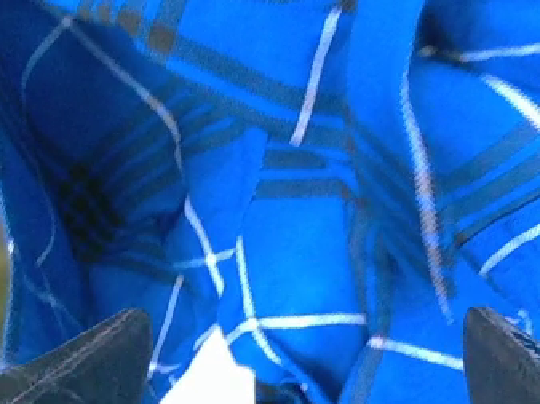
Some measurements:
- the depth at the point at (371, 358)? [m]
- About 0.201 metres.
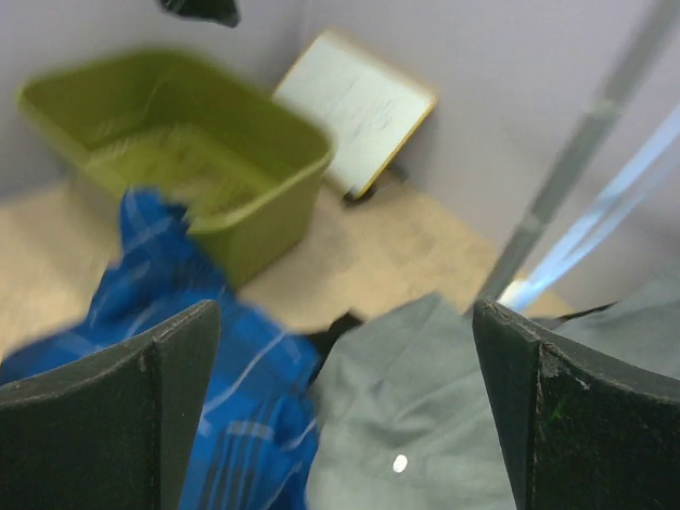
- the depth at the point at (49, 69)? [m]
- About 0.608 metres.
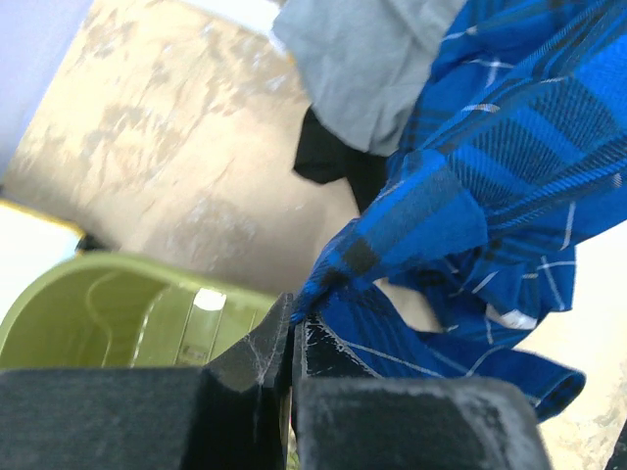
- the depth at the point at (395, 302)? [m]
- About 0.385 metres.
